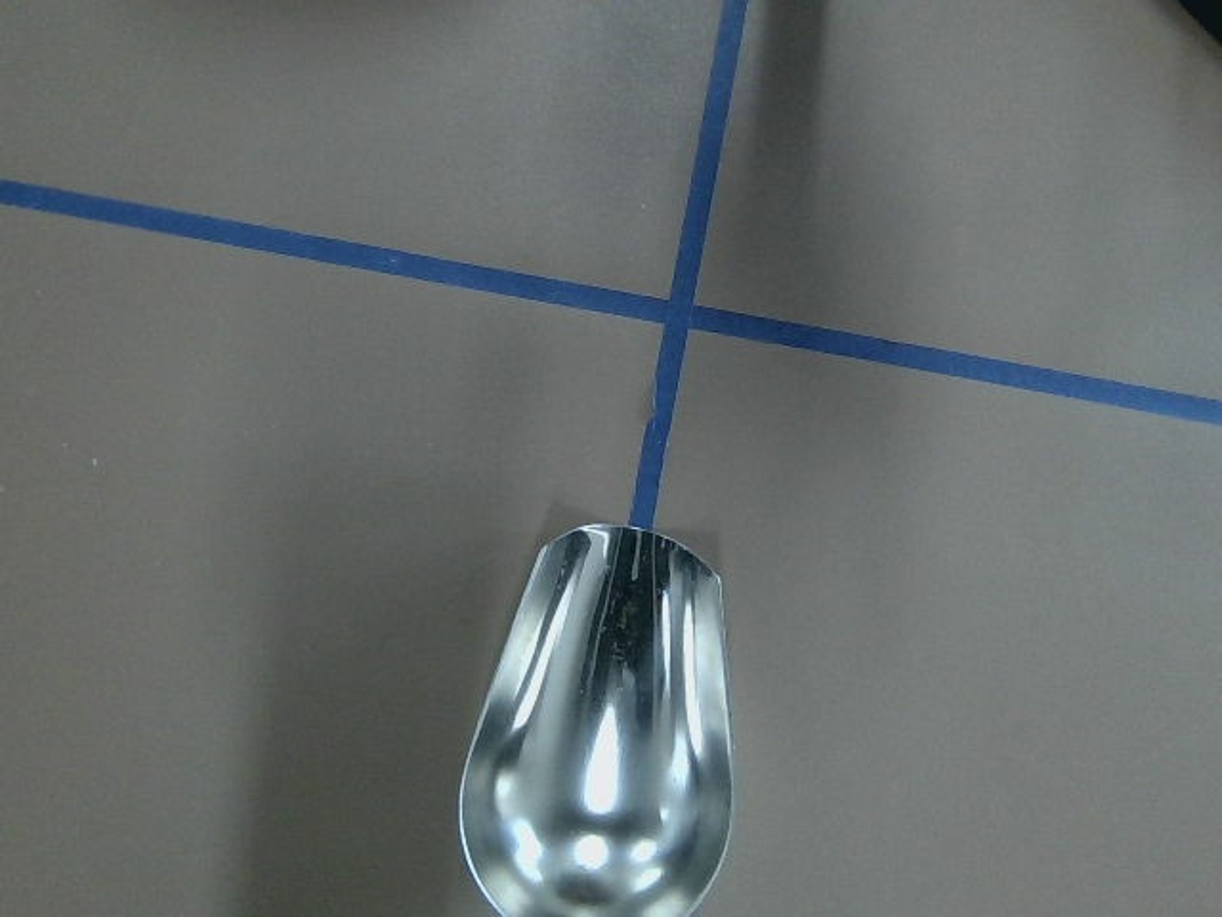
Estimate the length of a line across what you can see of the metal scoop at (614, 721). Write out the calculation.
True size: about 9.2 cm
Endpoints: (480, 721), (728, 721)
Size in the image = 728 - 480 = 248 px
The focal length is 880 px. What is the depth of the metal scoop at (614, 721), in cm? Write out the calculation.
Depth = focal length * true size / size in the image = 880 * 9.2 / 248 = 32.6 cm
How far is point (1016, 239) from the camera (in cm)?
36.4
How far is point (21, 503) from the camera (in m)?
0.349
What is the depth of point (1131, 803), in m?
0.352
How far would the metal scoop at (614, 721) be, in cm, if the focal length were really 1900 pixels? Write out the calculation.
Depth = focal length * true size / size in the image = 1900 * 9.2 / 248 = 70.5 cm
